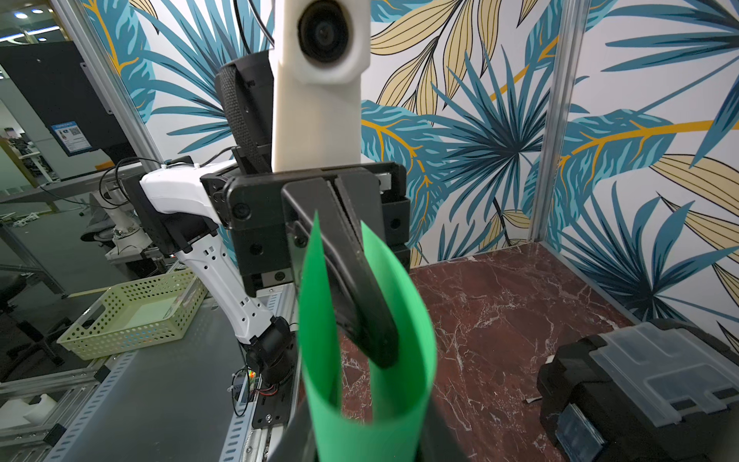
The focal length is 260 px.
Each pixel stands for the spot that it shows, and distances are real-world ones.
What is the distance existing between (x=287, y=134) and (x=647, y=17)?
2.251 ft

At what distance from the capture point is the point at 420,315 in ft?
0.21

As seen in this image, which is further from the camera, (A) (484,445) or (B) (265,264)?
(A) (484,445)

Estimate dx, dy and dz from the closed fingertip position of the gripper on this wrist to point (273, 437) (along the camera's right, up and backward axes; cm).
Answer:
(-16.7, -31.1, -38.3)

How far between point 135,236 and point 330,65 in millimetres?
1420

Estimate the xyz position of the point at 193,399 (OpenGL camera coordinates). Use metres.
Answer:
(-0.367, -0.348, -0.560)

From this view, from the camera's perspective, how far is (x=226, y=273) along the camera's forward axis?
0.45 meters

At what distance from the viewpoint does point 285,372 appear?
54.1cm

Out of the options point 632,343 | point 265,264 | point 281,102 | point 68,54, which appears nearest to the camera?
point 281,102

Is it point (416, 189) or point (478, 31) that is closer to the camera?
point (478, 31)

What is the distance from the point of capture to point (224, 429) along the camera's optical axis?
1.645ft

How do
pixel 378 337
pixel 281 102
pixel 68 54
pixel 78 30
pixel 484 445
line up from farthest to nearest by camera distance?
pixel 68 54
pixel 78 30
pixel 484 445
pixel 281 102
pixel 378 337

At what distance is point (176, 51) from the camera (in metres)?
0.55

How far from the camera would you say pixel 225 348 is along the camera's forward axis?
0.66 metres

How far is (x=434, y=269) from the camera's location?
2.531 ft

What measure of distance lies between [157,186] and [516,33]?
2.448 ft

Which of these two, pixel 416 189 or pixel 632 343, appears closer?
pixel 632 343

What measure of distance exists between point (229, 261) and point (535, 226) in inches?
33.71

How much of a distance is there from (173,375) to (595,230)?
1068 mm

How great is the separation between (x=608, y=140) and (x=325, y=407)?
2.504 feet

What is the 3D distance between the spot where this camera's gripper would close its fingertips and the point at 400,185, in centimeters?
10.0

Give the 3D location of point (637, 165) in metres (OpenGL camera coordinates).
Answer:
(0.540, 0.113, -0.508)

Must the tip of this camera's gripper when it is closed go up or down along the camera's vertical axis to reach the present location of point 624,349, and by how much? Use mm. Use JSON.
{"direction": "down", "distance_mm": 92}

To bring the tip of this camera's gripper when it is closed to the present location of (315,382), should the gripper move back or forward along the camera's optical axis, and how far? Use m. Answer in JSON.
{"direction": "back", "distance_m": 0.038}

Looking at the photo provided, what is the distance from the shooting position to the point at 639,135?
0.49 metres

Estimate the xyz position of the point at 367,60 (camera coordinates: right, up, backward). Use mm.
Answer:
(2, 64, -106)

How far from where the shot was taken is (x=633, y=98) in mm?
492
